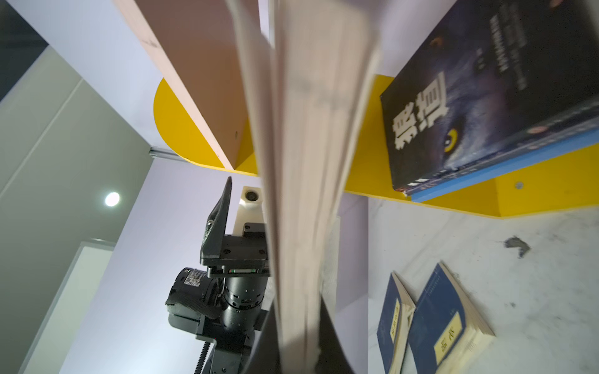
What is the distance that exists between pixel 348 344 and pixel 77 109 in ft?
7.27

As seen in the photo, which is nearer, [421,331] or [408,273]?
[421,331]

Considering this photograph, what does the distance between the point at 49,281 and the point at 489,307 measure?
7.808 ft

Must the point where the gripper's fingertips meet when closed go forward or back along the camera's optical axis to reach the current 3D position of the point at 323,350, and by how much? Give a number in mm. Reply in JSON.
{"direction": "back", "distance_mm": 33}

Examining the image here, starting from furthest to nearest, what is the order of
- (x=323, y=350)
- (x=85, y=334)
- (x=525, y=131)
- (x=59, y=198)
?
(x=59, y=198) > (x=85, y=334) > (x=525, y=131) > (x=323, y=350)

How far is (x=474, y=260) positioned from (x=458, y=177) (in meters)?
0.23

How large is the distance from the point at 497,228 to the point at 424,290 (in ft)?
0.64

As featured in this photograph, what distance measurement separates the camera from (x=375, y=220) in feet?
2.52

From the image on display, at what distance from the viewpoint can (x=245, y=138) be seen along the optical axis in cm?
30.6

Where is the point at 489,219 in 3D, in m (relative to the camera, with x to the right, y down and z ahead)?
(0.305, 0.056, 0.330)

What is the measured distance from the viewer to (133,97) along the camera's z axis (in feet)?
2.04

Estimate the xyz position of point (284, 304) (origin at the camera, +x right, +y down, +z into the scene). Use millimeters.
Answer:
(-3, 33, 61)

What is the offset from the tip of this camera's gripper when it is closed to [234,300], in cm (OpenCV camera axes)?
(-7.6, 9.0, 17.0)

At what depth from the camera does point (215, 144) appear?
22.0 cm

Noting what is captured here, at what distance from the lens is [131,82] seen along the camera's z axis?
0.57m

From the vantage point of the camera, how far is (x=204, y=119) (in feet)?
0.58

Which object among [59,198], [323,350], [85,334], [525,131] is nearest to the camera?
[323,350]

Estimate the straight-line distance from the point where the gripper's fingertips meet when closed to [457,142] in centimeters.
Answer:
19.6

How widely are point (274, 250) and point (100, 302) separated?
38.80 inches

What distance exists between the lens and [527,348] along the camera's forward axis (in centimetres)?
25.7

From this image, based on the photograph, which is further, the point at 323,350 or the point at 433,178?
the point at 433,178

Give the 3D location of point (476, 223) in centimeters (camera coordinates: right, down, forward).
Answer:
(30.3, 6.7, 35.2)

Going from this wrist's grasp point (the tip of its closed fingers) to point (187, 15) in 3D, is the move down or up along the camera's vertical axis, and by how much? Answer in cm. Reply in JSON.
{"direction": "up", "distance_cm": 15.0}

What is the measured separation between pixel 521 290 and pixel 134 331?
971 millimetres

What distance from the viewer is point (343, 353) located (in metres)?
0.06

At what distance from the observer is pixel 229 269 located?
0.23 m

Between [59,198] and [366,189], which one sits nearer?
[366,189]
